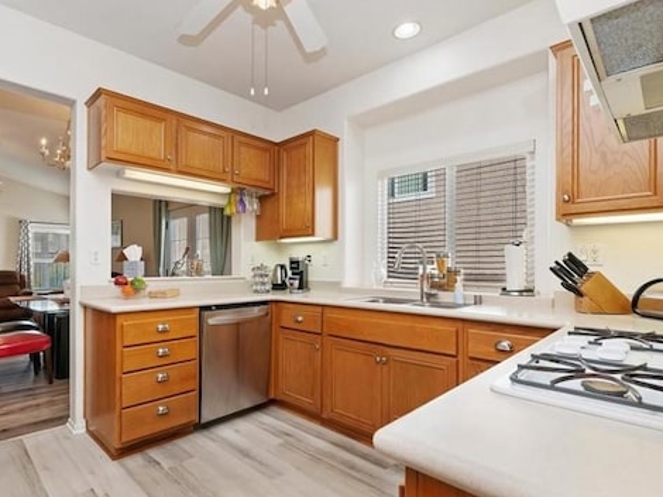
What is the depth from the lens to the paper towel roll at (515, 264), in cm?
236.7
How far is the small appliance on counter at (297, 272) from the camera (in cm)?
349.6
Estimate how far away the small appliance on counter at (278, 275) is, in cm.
351.4
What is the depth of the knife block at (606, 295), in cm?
187.0
